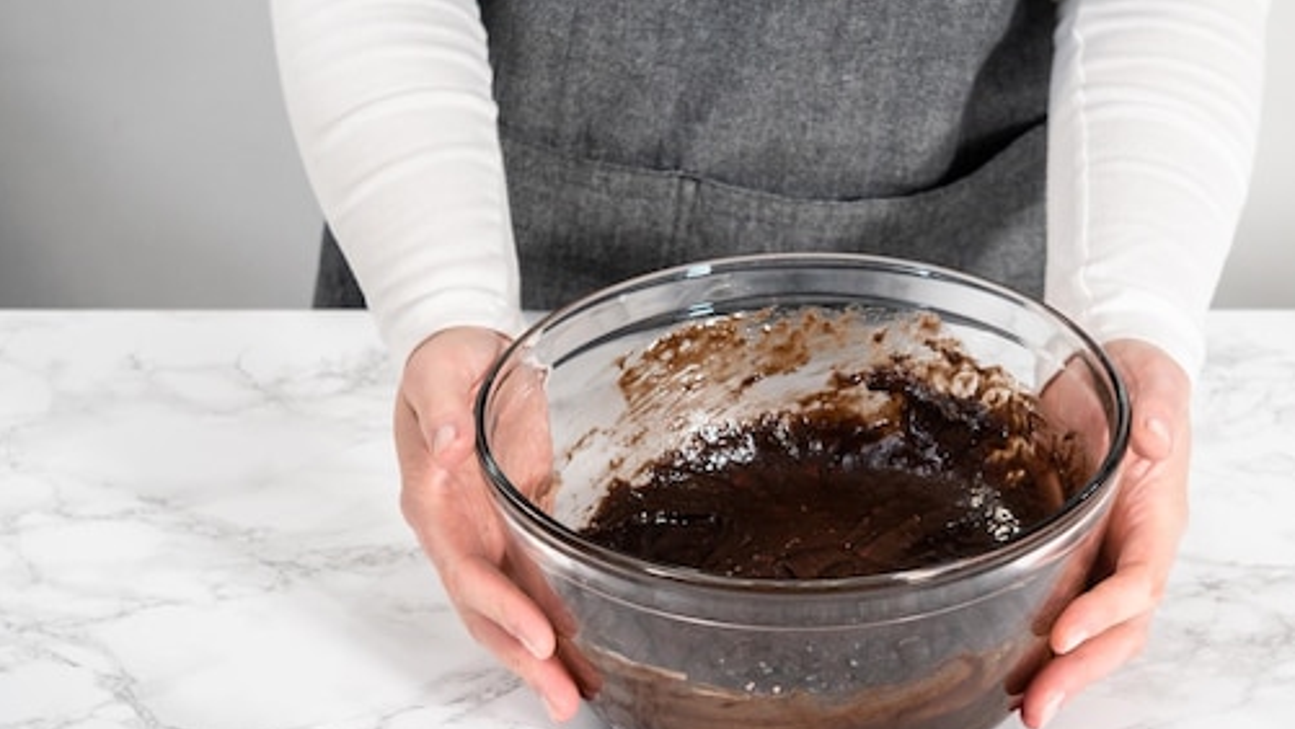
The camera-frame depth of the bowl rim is 3.5 feet.
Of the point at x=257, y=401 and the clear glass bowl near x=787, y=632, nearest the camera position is the clear glass bowl near x=787, y=632.
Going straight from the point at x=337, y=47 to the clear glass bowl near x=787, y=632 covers 1.5 feet.
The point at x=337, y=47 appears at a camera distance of 4.5 feet.
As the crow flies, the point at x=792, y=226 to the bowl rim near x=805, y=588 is 1.8 feet.
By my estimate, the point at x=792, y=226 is 5.1 feet from the camera.
